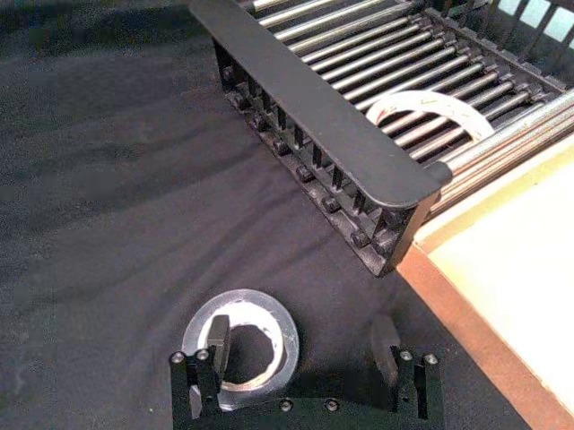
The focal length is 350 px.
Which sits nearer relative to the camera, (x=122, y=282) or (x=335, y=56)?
(x=122, y=282)

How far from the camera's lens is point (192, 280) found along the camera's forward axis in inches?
8.78

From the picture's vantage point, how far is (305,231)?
240 mm

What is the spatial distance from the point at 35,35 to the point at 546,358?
0.55 meters

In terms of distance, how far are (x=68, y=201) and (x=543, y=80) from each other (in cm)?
39.2

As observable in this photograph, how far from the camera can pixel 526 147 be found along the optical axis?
0.21m

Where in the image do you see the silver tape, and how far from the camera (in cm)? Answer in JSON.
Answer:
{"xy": [240, 348], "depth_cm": 19.9}

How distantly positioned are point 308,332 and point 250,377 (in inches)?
1.57

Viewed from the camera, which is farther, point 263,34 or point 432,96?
point 432,96

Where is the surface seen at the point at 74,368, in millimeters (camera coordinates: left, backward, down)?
(121, -197, 84)

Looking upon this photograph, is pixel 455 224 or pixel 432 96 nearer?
pixel 455 224

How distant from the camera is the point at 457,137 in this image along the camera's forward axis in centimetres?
26.8

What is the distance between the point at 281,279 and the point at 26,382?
153 millimetres

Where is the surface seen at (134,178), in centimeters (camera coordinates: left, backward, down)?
(12.0, -27.2, -3.2)

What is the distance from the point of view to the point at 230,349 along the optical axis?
0.651 feet

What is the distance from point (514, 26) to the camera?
294 mm

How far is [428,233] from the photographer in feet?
0.62

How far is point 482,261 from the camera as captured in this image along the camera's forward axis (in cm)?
22.1
